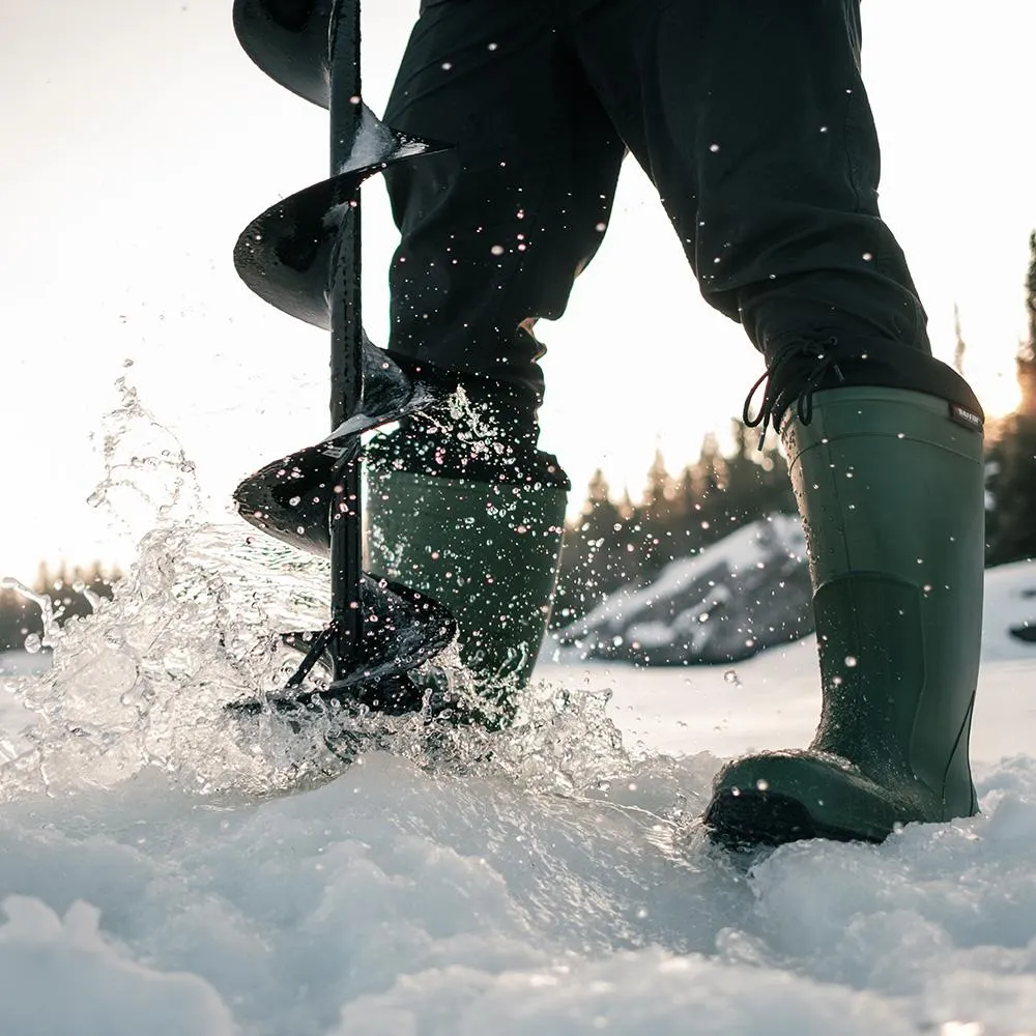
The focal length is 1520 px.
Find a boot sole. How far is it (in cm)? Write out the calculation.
Position in the image: (766, 822)
Edges: (706, 813), (878, 840)
Span in the image = sqrt((878 - 706)**2 + (840 - 813)**2) = 174 px
Real span ~ 12.9 cm
Depth = focal length * real span / span in the image = 1520 * 12.9 / 174 = 112.7 cm
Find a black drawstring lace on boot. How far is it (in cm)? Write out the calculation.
Position in the image: (793, 383)
Edges: (748, 427), (837, 340)
Span in the image = sqrt((837 - 748)**2 + (427 - 340)**2) = 124 px
Real span ~ 10.5 cm
Depth = focal length * real span / span in the image = 1520 * 10.5 / 124 = 128.7 cm
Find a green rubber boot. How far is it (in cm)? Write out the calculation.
Position in the image: (879, 624)
Edges: (844, 838), (913, 394)
Span in the image = sqrt((913 - 844)**2 + (838 - 394)**2) = 449 px
Real span ~ 36.7 cm
Depth = focal length * real span / span in the image = 1520 * 36.7 / 449 = 124.2 cm
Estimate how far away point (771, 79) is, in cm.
131.9
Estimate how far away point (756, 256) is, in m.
1.30
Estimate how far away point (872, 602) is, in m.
1.24
